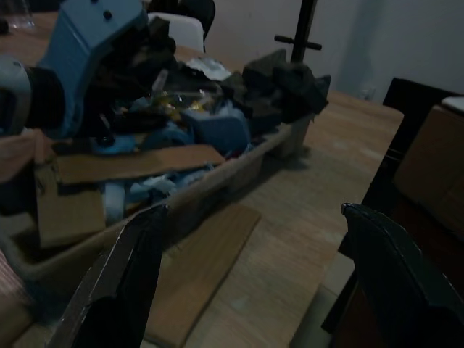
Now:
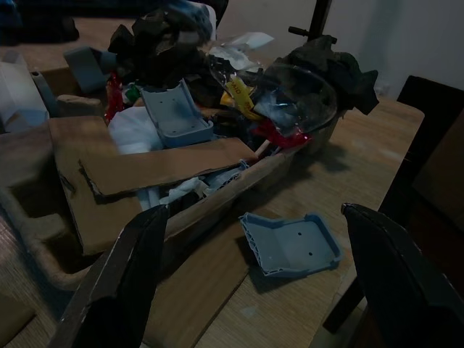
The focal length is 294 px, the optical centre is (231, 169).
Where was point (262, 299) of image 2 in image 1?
[251, 292]
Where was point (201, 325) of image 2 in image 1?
[193, 317]
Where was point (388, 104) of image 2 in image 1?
[370, 107]
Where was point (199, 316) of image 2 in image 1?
[191, 309]
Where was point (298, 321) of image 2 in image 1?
[283, 309]
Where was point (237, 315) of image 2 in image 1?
[227, 306]
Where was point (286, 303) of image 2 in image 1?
[272, 294]
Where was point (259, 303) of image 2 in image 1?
[248, 295]
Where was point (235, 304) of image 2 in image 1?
[225, 297]
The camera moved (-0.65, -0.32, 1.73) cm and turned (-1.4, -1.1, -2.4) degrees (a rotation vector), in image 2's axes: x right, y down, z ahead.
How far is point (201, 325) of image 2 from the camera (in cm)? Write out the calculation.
Same point in image 1: (193, 317)
Lens distortion: small
With the camera's turn undone = (193, 317) rotated by (1.4, 1.1, 2.4) degrees = (193, 306)
Shift in y = 306 − 325 = -19 px
Pixels from centre = 306 − 169 = 137 px
Depth = (focal length × move down − pixels from centre × move ahead) ÷ shift = (294 × (-0.32) − 137 × 1.73) ÷ (-19) = (-94.08 − 237.01) ÷ (-19) = -331.09 ÷ (-19) = 17.4 cm
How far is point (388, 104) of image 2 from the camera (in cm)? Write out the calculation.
Same point in image 1: (370, 107)
Lens distortion: small
With the camera's turn undone = (370, 107) rotated by (1.4, 1.1, 2.4) degrees = (380, 105)
Shift in x = 380 − 388 = -8 px, too small to triangulate
Estimated depth ≈ 50.6 cm
